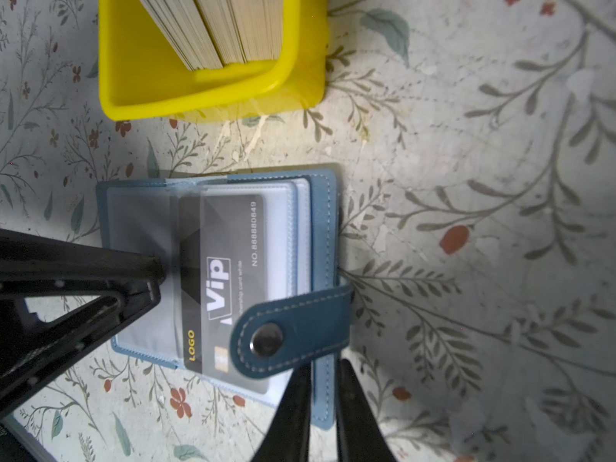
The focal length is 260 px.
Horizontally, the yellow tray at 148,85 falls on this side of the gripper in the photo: left
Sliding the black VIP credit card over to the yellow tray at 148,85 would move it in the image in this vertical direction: up.
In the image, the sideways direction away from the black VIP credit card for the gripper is right.
